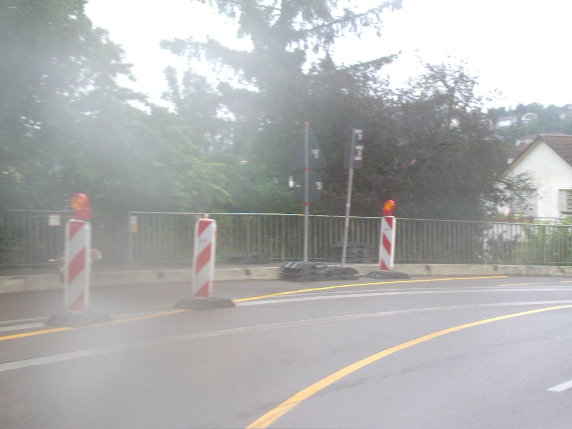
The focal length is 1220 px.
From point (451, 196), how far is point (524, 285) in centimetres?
542

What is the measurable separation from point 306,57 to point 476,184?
31.0 feet

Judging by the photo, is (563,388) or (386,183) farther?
(386,183)

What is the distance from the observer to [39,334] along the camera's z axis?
43.3 ft

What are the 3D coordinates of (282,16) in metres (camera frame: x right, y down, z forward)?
(-0.09, -5.26, 32.73)

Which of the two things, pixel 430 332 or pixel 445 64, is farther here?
pixel 445 64

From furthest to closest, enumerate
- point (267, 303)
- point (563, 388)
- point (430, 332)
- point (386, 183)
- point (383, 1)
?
1. point (383, 1)
2. point (386, 183)
3. point (267, 303)
4. point (430, 332)
5. point (563, 388)

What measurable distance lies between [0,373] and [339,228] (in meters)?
20.5

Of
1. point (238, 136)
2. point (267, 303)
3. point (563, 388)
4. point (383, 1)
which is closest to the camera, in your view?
point (563, 388)

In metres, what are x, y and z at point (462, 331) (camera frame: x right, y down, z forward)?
(2.12, 1.40, 14.75)

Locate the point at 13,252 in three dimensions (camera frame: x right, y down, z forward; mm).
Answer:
(-4534, 634, 20314)

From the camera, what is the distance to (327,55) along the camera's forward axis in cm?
3558

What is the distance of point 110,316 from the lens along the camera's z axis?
13.9 meters

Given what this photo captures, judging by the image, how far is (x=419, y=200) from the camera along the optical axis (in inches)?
1087

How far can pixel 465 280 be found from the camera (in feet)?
78.0

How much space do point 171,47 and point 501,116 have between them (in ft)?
38.7

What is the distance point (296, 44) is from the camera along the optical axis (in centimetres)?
3550

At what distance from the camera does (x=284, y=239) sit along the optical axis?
94.4 ft

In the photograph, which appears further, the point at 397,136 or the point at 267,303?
the point at 397,136

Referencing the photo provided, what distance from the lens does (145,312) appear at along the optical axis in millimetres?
15608

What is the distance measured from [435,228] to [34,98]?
1510 centimetres

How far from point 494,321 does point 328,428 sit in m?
8.45

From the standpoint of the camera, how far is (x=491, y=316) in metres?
16.8
